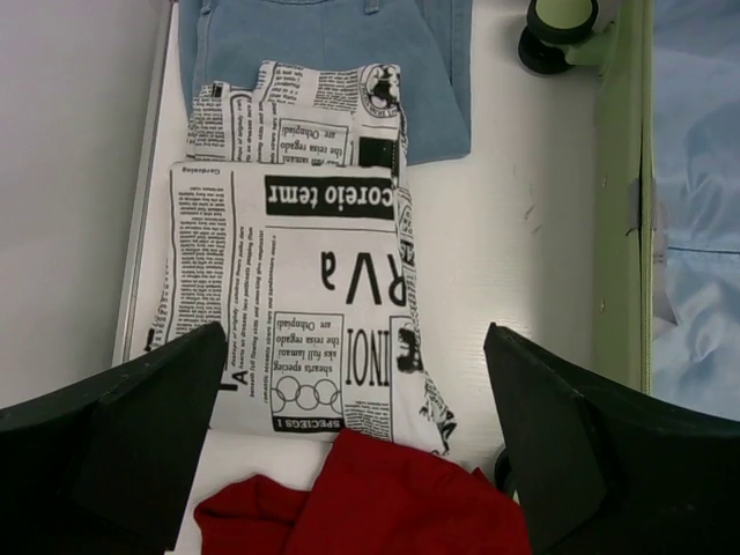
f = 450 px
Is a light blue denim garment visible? Yep
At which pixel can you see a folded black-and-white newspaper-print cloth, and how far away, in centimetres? <289, 289>, 36.4 cm
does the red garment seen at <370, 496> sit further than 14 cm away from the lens Yep
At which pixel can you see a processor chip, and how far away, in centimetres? I can't see the processor chip here.
